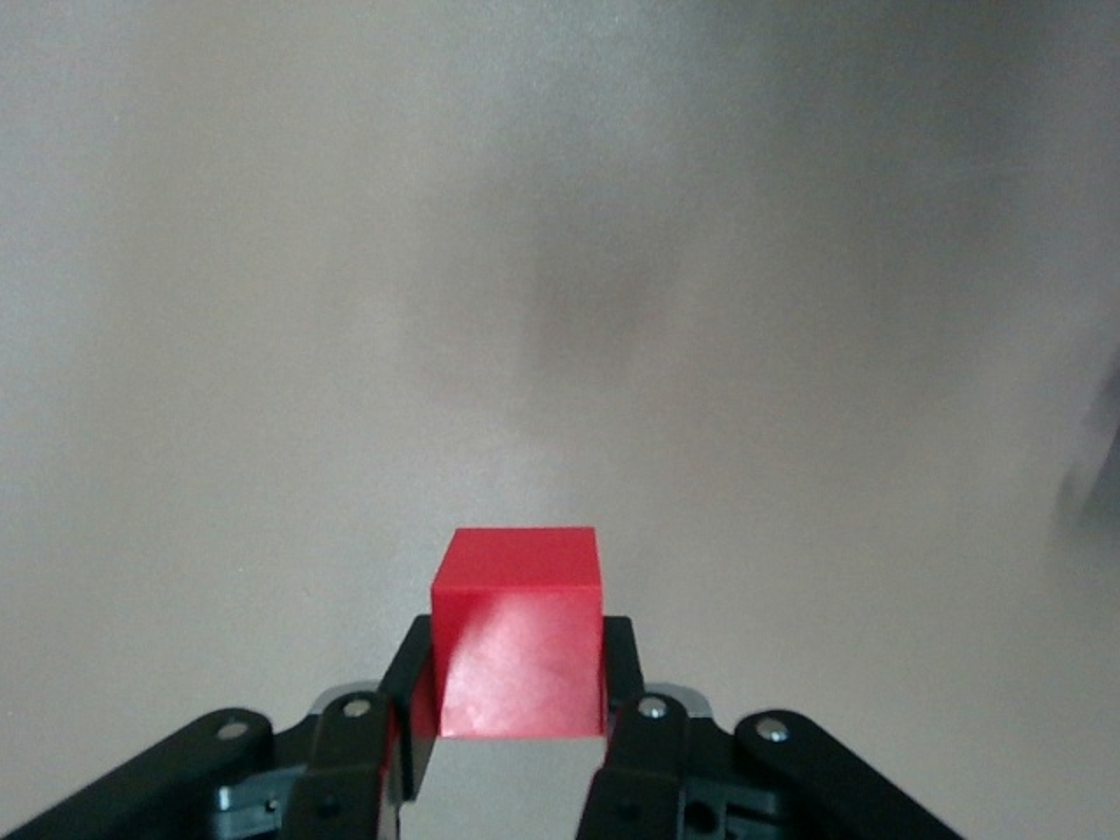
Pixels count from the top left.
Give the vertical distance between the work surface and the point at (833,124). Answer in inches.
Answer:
0.0 inches
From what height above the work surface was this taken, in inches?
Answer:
11.0 inches
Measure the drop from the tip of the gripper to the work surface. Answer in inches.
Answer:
5.1 inches
